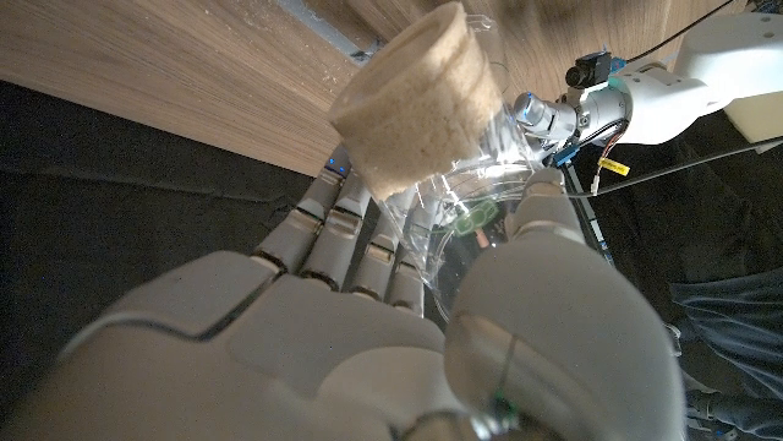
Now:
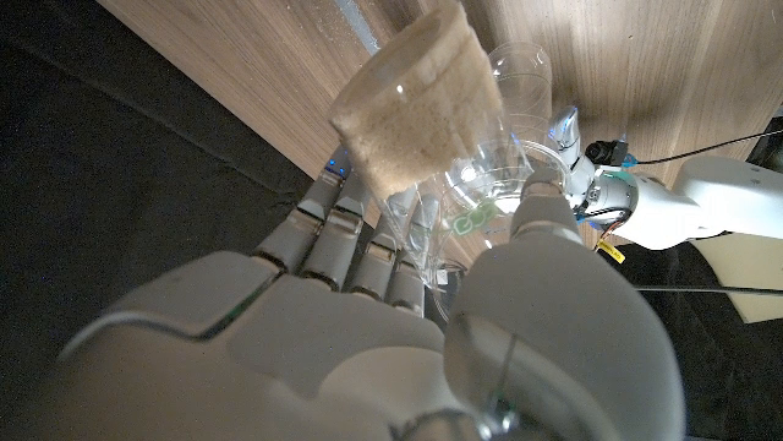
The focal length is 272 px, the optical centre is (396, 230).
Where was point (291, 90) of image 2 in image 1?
[244, 96]
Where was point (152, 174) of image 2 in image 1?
[147, 237]
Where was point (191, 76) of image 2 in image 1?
[139, 120]
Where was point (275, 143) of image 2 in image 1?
[249, 153]
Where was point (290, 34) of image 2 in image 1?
[220, 41]
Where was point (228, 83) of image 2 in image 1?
[178, 114]
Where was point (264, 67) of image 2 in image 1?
[208, 84]
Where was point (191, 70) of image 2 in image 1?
[136, 114]
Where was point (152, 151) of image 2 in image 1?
[137, 214]
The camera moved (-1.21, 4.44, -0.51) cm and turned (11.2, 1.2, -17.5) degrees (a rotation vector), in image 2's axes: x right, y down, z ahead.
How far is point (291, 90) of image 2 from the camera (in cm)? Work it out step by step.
In image 1: (244, 96)
Lens distortion: small, but non-square pixels can throw off triangulation
Depth: about 42.4 cm
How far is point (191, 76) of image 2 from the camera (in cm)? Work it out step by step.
In image 1: (139, 120)
Lens distortion: small, but non-square pixels can throw off triangulation
Depth: about 41.5 cm
